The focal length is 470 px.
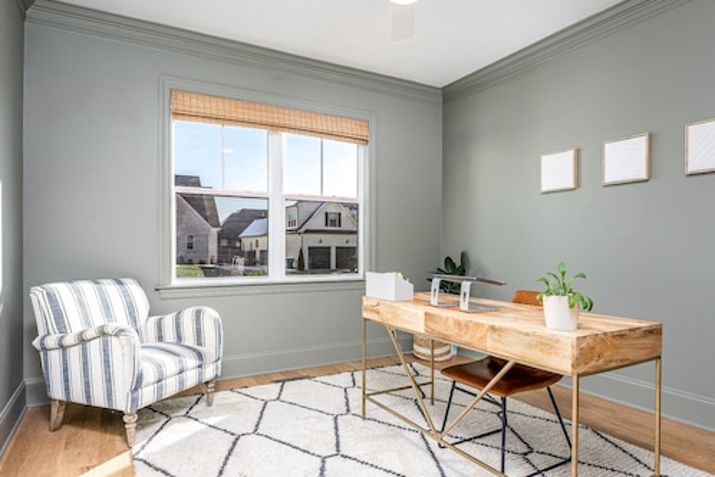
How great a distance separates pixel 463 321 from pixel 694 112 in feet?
6.87

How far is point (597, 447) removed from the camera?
2480mm

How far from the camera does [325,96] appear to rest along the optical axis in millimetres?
4295

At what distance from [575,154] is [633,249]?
84cm

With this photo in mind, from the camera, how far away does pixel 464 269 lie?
4.56 m

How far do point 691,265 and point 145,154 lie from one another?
3.78m

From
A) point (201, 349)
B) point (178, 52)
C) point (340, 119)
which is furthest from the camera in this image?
point (340, 119)

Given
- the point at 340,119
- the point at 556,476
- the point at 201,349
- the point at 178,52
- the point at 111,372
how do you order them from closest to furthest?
the point at 556,476 → the point at 111,372 → the point at 201,349 → the point at 178,52 → the point at 340,119

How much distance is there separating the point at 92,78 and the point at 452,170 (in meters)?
3.23

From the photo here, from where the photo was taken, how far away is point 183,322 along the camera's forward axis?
3.17 meters

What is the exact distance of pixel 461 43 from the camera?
3820 millimetres

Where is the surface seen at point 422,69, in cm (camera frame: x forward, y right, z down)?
(439, 61, -157)

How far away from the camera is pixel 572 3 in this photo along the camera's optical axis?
3.20m

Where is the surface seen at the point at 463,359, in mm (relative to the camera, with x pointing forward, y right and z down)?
(4397, 1002, 1153)

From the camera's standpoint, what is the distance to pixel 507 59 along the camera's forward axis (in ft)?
13.4

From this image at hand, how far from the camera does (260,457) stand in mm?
2355

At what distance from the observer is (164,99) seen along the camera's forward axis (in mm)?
3593

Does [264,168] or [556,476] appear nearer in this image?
[556,476]

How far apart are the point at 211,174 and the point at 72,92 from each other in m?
1.09

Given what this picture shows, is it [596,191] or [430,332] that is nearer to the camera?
[430,332]

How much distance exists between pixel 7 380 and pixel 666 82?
440 centimetres

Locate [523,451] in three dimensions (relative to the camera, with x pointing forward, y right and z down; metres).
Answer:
(2.40, 0.86, 1.11)

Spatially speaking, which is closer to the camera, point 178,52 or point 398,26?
point 398,26
